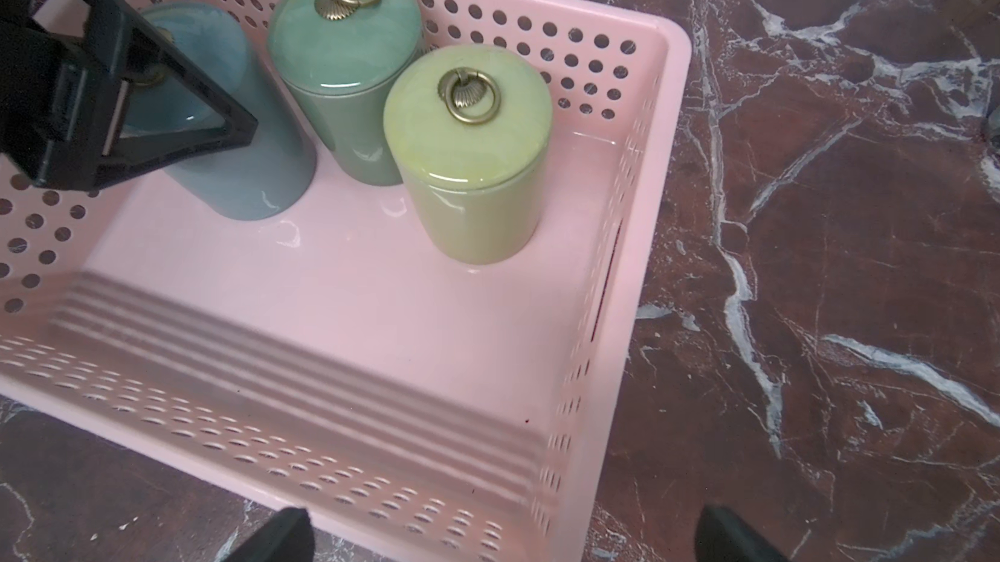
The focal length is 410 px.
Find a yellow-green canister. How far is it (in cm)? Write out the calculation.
Position in the image: (471, 158)
Edges: (387, 143), (543, 162)
Span in the image = sqrt((543 - 387)^2 + (162 - 143)^2) = 157 px
Real span: about 7.1 cm
Distance from the camera = focal length * real span / span in the image = 410 * 7.1 / 157 = 18.5 cm
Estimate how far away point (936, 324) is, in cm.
24.5
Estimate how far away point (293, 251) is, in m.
0.265
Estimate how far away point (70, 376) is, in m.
0.194
